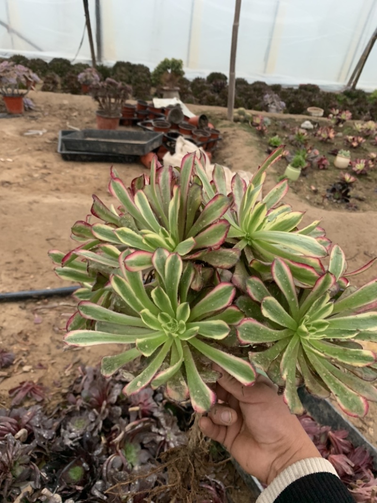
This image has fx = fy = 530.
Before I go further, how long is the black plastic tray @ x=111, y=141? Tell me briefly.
Roughly 52 centimeters at its longest.
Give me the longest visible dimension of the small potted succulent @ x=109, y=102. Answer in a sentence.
I'd put the small potted succulent @ x=109, y=102 at 31 centimeters.
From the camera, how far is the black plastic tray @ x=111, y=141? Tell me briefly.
Estimated at 272 centimeters.
